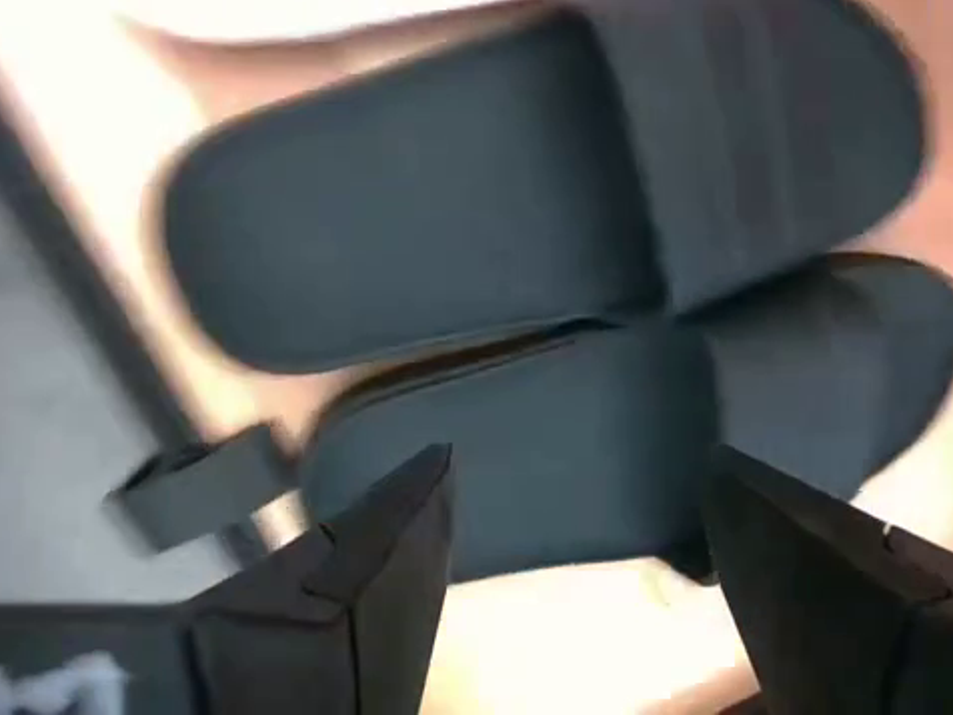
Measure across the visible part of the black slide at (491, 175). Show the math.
Actual size ≈ 23.2 cm
Opposite edges: (164, 226), (922, 109)
Size in the image = √((922 - 164)² + (226 - 109)²) = 767 px
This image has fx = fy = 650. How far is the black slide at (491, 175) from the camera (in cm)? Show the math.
Depth = focal length · actual size / size in the image = 650 · 23.2 / 767 = 19.7 cm
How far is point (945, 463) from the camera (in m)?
0.28
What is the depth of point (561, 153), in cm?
18.4
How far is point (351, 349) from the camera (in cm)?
18.9
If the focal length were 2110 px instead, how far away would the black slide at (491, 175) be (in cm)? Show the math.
Depth = focal length · actual size / size in the image = 2110 · 23.2 / 767 = 63.8 cm
